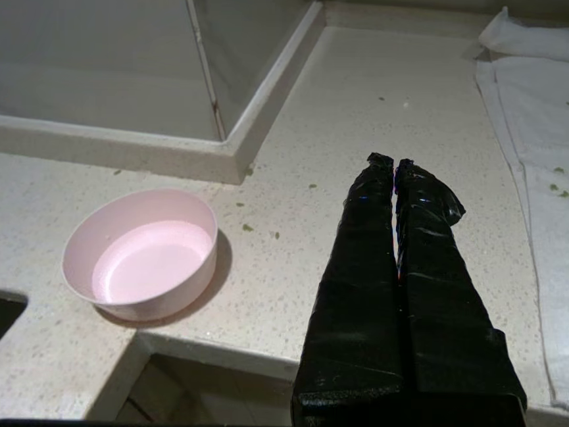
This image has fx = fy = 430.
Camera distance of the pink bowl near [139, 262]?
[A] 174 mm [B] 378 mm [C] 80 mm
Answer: B
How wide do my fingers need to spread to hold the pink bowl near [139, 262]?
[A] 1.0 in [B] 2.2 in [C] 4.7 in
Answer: C
